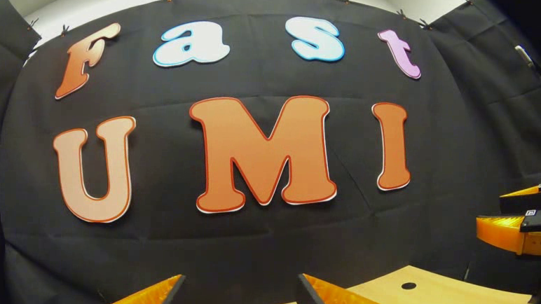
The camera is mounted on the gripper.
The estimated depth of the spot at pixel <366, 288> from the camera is 0.572 m.
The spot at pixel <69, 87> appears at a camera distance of 0.510 m.
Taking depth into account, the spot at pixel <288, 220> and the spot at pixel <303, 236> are 0.076 m apart.
